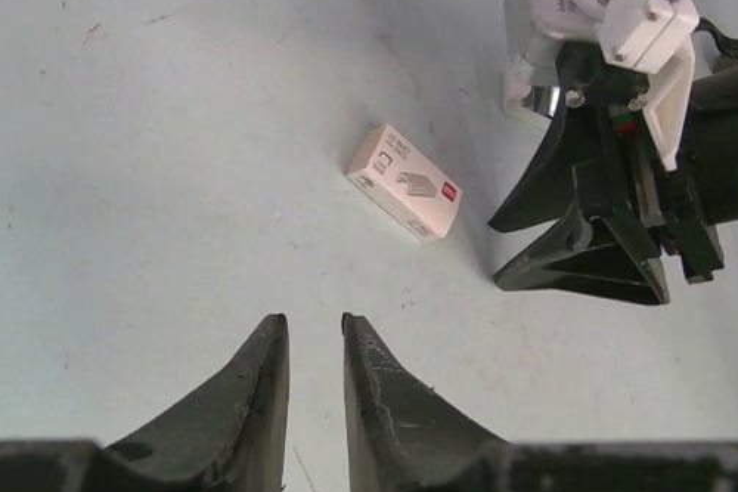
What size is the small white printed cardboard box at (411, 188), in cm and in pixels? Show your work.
Actual size ≈ 5.8 cm
Endpoints: (363, 145), (451, 224)
Size in the image = √((451 - 363)² + (224 - 145)²) = 118 px
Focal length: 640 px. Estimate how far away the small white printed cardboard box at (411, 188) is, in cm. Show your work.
Depth = focal length · actual size / size in the image = 640 · 5.8 / 118 = 31.5 cm
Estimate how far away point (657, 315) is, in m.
0.409
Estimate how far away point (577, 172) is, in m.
0.231
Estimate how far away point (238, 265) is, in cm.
26.5
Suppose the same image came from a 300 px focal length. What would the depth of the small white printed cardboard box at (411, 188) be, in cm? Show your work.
Depth = focal length · actual size / size in the image = 300 · 5.8 / 118 = 14.7 cm
